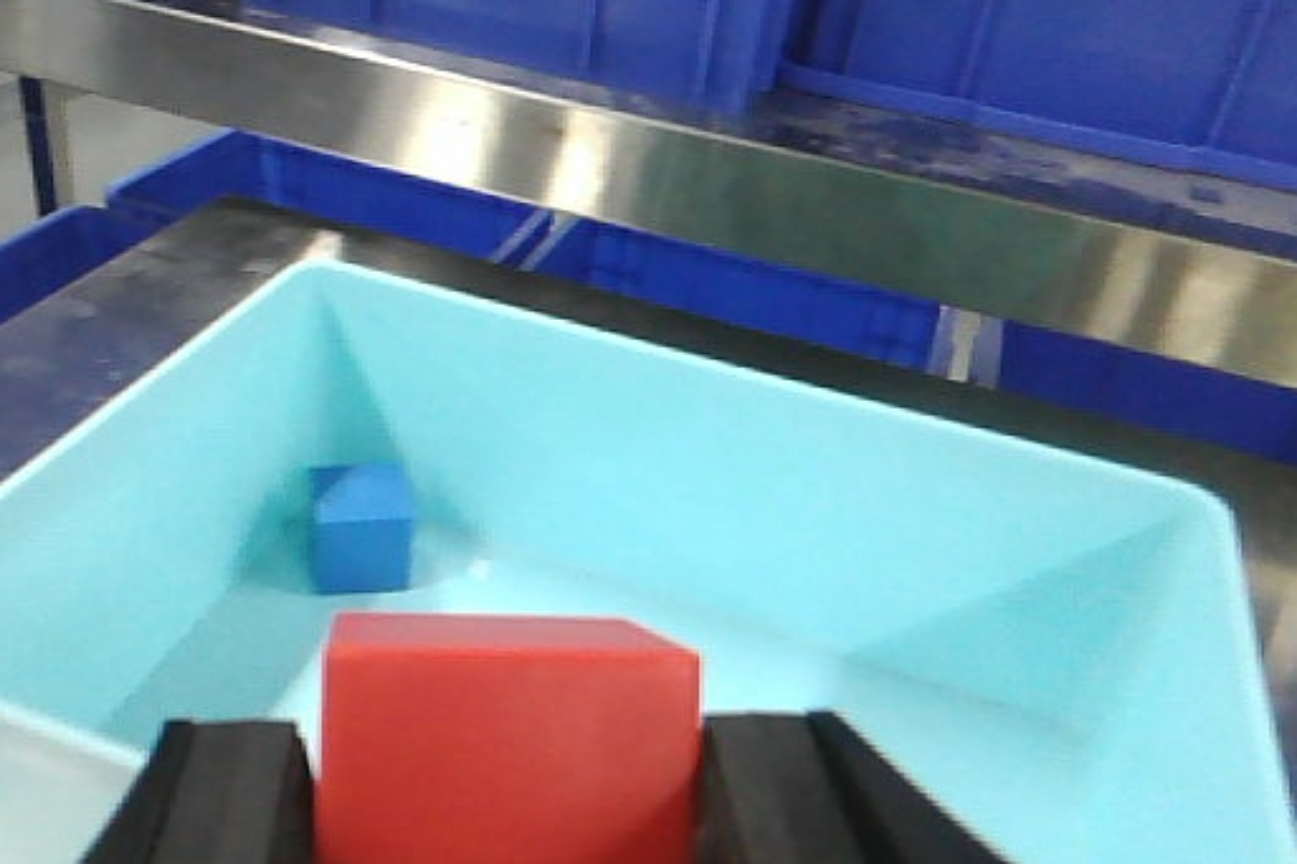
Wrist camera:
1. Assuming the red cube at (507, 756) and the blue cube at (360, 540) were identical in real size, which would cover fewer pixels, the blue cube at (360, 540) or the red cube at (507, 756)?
The blue cube
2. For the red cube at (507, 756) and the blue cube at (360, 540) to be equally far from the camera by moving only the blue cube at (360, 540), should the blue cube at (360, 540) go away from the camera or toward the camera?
Toward the camera
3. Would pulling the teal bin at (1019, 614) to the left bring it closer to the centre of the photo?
Yes
